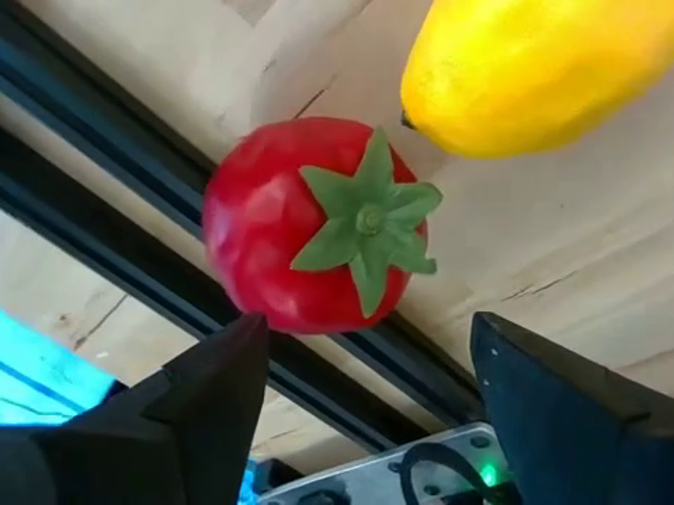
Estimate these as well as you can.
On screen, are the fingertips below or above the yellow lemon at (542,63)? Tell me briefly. In the picture, the fingertips are below the yellow lemon at (542,63).
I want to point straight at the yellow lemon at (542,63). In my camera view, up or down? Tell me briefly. Looks like up.
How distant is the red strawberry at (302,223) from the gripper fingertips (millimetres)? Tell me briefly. It measures 34 millimeters.
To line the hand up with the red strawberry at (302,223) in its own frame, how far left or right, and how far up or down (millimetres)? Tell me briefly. Move the gripper 18 millimeters left and 23 millimeters up.
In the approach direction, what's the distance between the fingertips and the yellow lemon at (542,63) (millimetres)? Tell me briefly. I'd say 6 millimeters.
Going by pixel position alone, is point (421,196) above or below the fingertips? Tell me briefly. In the shot, point (421,196) is above the fingertips.
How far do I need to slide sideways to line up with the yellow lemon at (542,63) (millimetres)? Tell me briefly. Best guess: 33 millimeters right.
